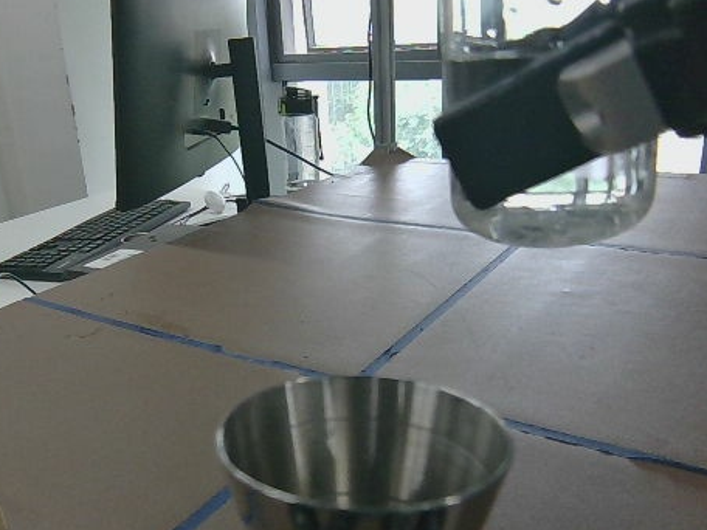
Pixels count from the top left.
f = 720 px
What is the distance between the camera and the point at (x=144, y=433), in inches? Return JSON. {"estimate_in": 18.9}
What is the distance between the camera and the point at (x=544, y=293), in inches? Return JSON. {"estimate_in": 27.5}
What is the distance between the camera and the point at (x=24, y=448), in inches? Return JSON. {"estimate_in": 18.3}
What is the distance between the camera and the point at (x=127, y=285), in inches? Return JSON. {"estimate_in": 29.8}
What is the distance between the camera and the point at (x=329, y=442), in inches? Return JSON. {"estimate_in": 7.4}
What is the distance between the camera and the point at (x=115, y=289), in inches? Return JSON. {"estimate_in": 29.7}
